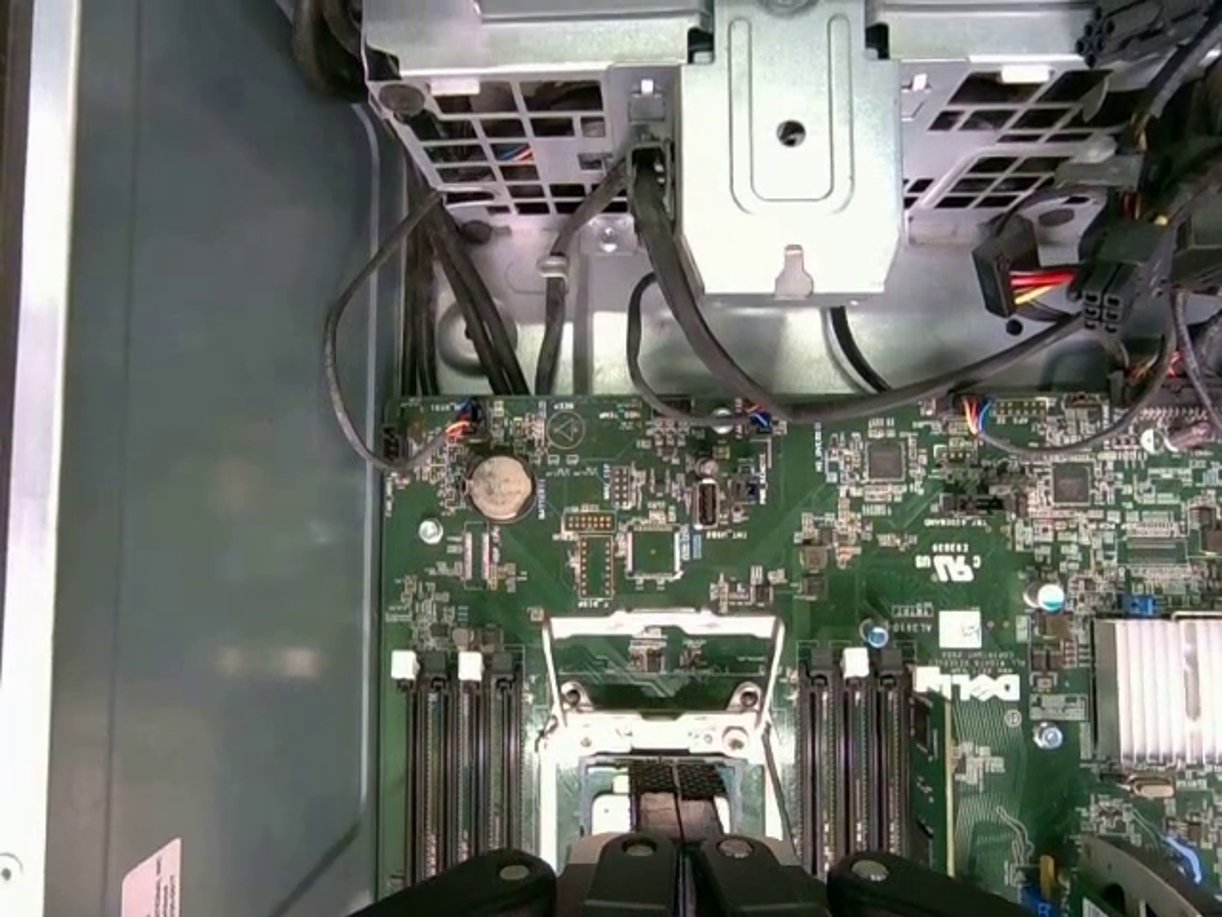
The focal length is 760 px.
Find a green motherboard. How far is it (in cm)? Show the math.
Pixel: (902, 587)
Edge pixels: (382, 649), (1096, 653)
Size in the image = √((1096 - 382)² + (653 - 649)²) = 714 px
Physical size ≈ 22.7 cm
Distance from the camera = focal length × physical size / size in the image = 760 × 22.7 / 714 = 24.2 cm
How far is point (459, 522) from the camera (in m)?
0.246
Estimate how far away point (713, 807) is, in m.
0.127
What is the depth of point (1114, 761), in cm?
22.9
